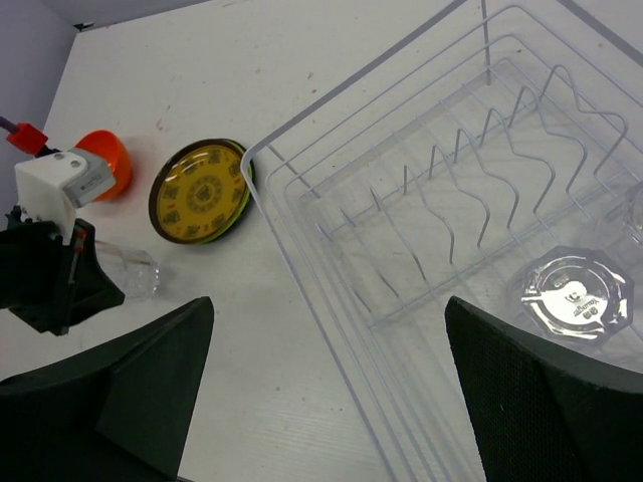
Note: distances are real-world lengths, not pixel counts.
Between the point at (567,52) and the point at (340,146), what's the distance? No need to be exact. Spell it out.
twenty-six centimetres
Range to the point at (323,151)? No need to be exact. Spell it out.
forty-nine centimetres
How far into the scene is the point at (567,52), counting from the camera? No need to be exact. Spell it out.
forty-one centimetres
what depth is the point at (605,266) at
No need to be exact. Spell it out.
twenty-five centimetres
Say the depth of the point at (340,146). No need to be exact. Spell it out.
forty-eight centimetres
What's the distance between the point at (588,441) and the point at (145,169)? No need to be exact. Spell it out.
sixty-four centimetres
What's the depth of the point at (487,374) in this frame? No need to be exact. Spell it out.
eleven centimetres
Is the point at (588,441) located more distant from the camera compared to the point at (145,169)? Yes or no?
no
